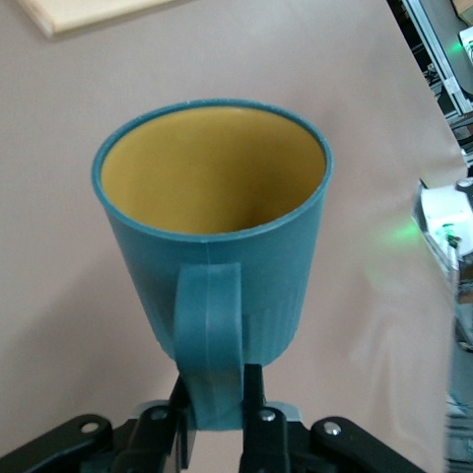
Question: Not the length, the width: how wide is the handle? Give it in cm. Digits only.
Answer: 1.7

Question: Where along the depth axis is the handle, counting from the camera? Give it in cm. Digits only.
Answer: 9.8

